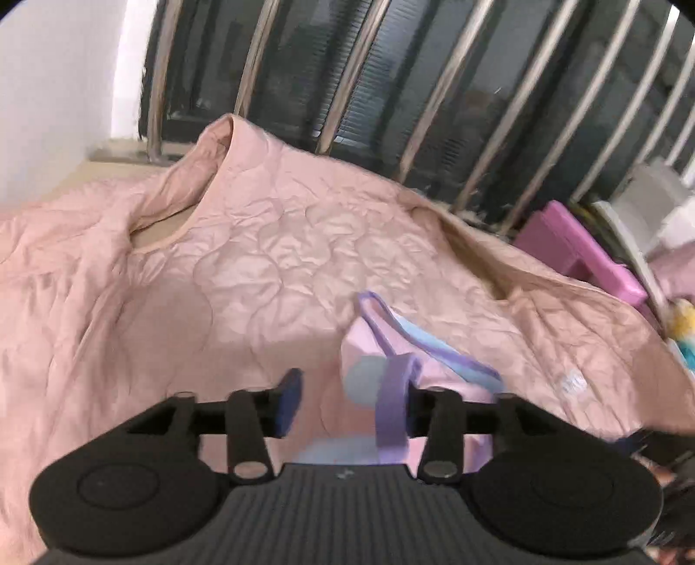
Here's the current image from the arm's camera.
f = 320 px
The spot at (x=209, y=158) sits 330 mm from the camera.
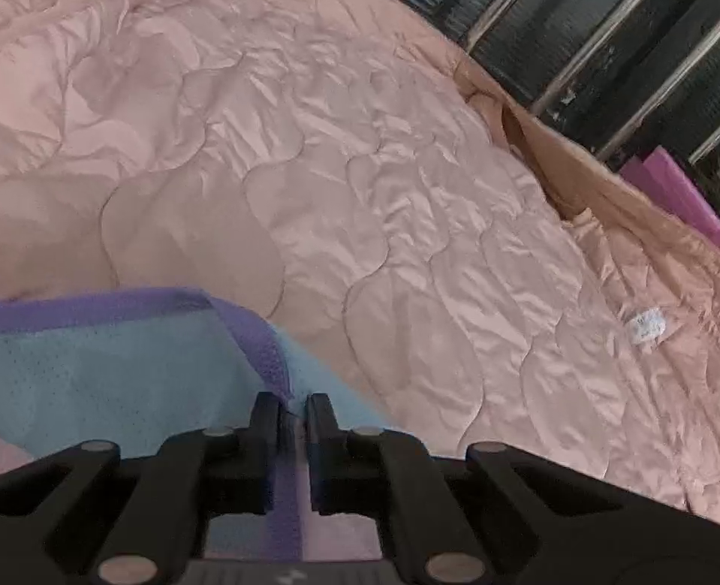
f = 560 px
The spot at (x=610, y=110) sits 740 mm from the camera.
